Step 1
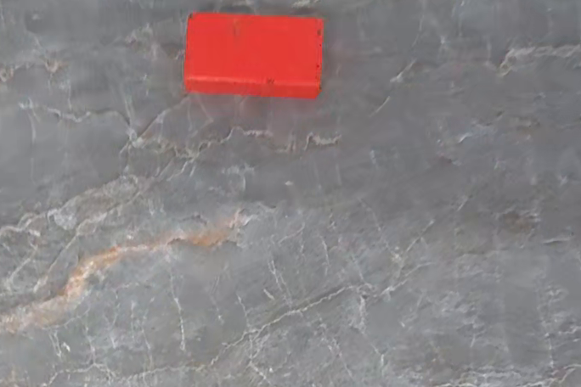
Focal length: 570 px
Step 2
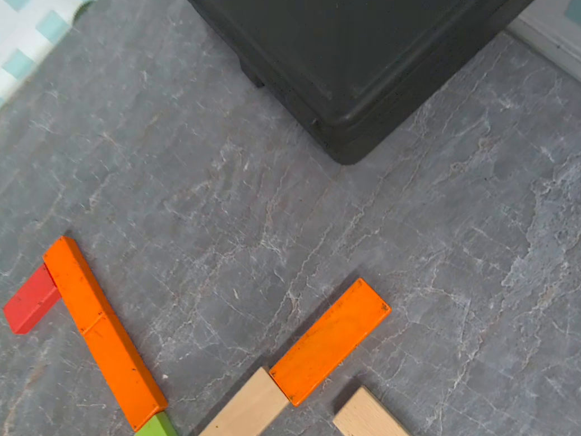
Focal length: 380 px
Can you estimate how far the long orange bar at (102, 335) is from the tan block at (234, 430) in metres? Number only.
0.137
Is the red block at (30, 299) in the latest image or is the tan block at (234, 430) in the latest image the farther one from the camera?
red block
